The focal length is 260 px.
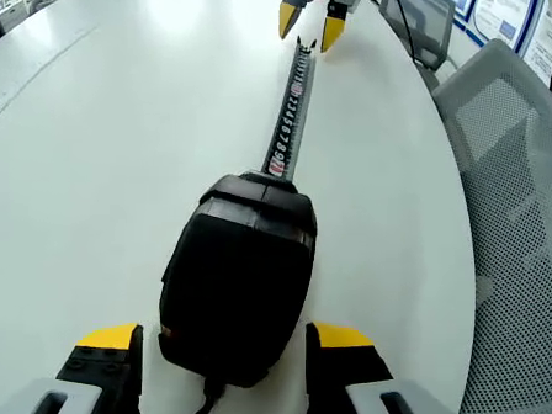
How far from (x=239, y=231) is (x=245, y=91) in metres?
0.212

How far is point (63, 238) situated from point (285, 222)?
171mm

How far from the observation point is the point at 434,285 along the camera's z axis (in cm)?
17.7

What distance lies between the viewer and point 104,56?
26.4 centimetres

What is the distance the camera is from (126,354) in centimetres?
7.2

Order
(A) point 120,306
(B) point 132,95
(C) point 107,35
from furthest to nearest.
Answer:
1. (C) point 107,35
2. (B) point 132,95
3. (A) point 120,306

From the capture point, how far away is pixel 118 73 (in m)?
0.242

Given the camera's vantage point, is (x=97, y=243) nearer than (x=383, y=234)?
Yes

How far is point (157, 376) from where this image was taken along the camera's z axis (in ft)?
0.381

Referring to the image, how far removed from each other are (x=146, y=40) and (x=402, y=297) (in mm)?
436

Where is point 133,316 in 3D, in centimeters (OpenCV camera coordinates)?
(-8.5, 6.8, 13.2)

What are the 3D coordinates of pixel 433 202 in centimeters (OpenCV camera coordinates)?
(15.0, -0.4, 21.5)

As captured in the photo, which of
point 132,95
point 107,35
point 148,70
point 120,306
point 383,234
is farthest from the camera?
point 107,35

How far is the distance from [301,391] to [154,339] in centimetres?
9.3

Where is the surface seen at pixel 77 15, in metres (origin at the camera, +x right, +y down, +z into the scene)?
(-0.473, -0.497, 0.374)

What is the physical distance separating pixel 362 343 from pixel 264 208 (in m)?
0.068

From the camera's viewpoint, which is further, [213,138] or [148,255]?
[213,138]

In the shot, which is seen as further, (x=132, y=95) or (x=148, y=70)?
(x=148, y=70)

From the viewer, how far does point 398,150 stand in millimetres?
238

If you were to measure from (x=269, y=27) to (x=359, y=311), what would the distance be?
0.402 meters

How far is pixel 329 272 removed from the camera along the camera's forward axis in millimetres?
168

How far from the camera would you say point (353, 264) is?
0.572 ft

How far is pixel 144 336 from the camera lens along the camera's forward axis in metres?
0.126
